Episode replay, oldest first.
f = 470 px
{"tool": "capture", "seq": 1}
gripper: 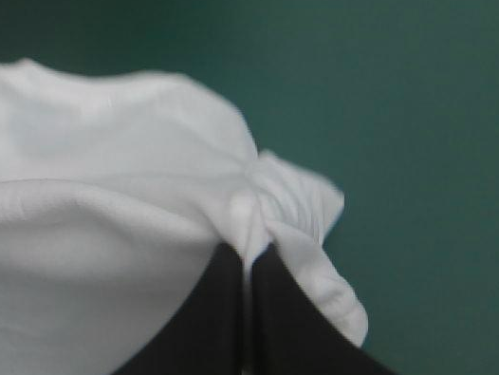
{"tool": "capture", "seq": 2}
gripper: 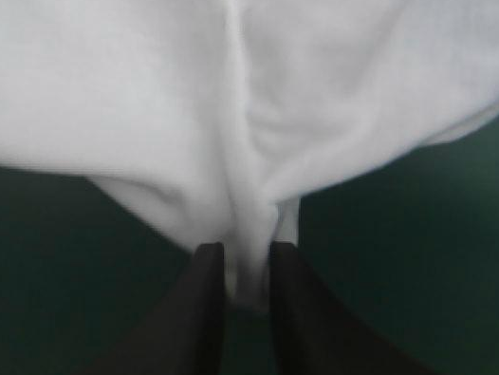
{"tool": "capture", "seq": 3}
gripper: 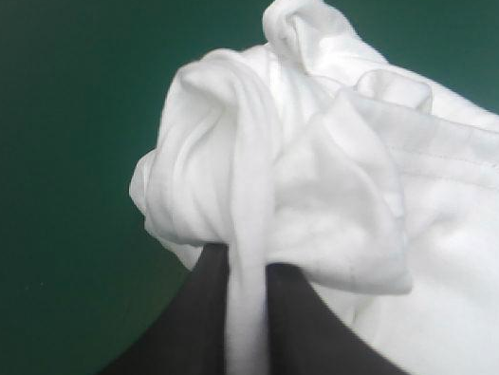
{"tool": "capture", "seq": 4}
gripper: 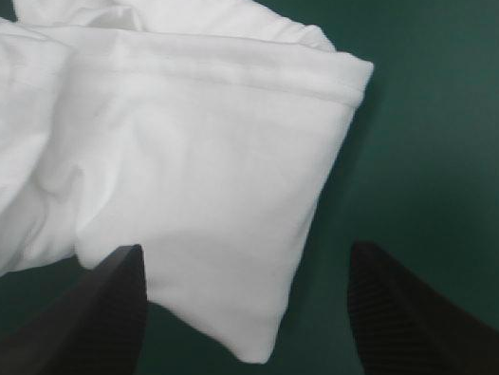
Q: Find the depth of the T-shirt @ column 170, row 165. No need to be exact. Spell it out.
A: two hundred thirty-two millimetres
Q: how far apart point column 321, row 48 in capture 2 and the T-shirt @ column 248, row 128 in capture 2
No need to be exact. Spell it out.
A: twenty-nine millimetres
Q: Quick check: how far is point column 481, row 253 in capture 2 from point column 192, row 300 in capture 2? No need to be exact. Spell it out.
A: ninety millimetres
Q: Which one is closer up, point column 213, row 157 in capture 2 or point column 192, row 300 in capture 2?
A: point column 192, row 300 in capture 2
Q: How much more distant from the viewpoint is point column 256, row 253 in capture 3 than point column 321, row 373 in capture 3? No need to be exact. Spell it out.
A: thirty-two millimetres
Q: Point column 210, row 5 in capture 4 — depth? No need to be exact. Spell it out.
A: two hundred thirty-five millimetres
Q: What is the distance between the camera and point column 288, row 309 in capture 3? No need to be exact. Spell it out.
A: eighty-seven millimetres
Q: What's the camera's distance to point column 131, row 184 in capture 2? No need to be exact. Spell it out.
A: one hundred forty-two millimetres
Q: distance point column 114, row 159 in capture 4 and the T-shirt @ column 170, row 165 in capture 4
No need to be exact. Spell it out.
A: thirty-three millimetres
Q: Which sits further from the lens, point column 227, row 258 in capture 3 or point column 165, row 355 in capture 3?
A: point column 227, row 258 in capture 3
